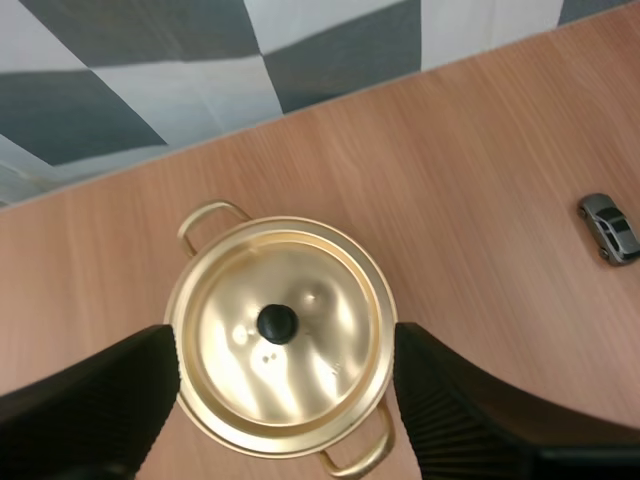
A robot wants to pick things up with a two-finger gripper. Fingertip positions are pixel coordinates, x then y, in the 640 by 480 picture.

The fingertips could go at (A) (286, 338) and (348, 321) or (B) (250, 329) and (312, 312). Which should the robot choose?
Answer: B

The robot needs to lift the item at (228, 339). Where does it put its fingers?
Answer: [[275, 277], [276, 369]]

